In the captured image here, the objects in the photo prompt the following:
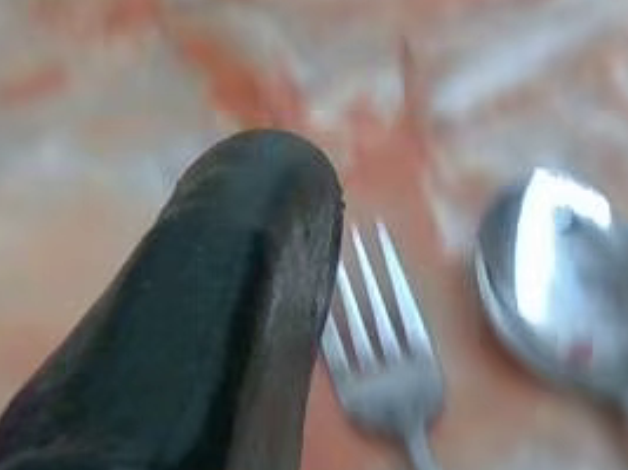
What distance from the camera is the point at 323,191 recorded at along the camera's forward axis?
100 mm

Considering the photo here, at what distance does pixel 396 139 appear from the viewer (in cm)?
28.9

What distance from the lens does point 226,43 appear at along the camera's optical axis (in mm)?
350

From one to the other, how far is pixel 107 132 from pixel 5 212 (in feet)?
0.142

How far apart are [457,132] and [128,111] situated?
107 millimetres

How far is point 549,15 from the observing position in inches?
13.30

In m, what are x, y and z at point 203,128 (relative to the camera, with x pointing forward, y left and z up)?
(0.308, 0.033, 0.033)

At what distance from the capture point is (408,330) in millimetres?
223

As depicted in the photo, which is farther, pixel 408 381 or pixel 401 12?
pixel 401 12

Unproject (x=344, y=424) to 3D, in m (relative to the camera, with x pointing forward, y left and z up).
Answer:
(0.205, -0.007, -0.041)

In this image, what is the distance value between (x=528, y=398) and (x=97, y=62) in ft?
0.700

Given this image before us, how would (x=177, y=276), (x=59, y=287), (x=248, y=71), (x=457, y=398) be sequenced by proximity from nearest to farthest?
(x=177, y=276), (x=457, y=398), (x=59, y=287), (x=248, y=71)

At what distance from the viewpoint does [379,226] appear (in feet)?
0.840

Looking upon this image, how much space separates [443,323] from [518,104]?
0.100 meters

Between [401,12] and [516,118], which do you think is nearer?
[516,118]

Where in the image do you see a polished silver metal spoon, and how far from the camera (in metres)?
(584, 311), 0.198 metres

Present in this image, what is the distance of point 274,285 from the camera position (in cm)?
7.1

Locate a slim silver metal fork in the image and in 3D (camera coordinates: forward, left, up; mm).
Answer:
(398, 417), at (203, -18, -39)

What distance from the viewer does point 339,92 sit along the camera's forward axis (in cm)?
31.3
